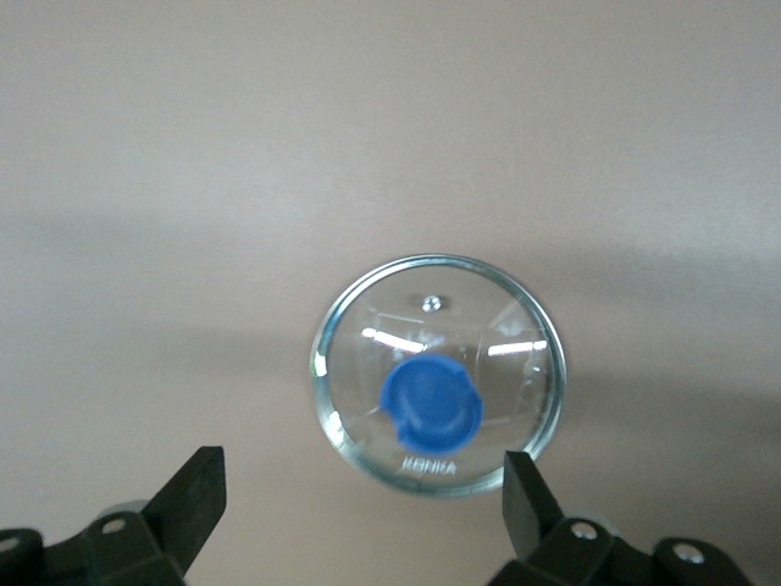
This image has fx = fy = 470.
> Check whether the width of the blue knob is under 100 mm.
yes
